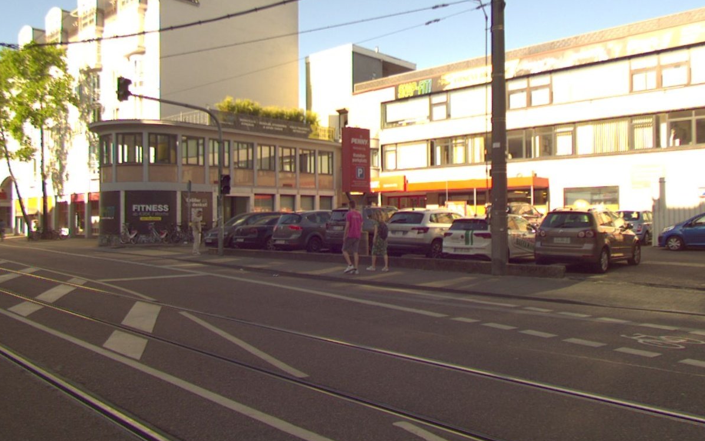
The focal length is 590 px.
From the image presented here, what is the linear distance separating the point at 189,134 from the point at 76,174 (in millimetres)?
19752

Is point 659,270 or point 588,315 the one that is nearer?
point 588,315

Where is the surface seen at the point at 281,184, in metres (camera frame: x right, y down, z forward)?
(-4.62, -2.27, 38.18)

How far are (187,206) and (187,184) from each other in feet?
4.04

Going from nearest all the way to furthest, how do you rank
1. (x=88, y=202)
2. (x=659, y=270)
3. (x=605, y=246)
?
(x=605, y=246) < (x=659, y=270) < (x=88, y=202)

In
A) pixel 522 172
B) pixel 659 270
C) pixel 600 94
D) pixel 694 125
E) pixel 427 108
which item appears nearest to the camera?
pixel 659 270

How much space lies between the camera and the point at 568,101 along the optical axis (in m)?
33.0

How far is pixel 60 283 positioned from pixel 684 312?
48.0ft

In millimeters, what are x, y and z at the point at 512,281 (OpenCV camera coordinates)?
(3880, 1437, 14298)

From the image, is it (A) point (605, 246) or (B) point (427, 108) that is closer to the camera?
(A) point (605, 246)

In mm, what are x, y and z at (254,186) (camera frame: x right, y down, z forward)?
(-6072, -2065, 36539)

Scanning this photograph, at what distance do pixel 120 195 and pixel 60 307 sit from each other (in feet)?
73.2

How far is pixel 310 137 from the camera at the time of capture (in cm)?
4067

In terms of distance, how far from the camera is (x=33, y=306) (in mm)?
11396

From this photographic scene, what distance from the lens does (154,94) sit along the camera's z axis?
38.6 meters

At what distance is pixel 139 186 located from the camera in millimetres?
31899

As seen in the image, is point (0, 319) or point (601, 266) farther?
point (601, 266)

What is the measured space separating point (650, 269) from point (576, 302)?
6.27 m

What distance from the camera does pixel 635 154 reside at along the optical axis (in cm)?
3041

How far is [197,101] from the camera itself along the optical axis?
40.3m

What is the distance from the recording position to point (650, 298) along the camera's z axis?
11343 mm

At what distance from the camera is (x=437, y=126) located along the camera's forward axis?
38669 millimetres

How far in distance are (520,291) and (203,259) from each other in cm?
1552
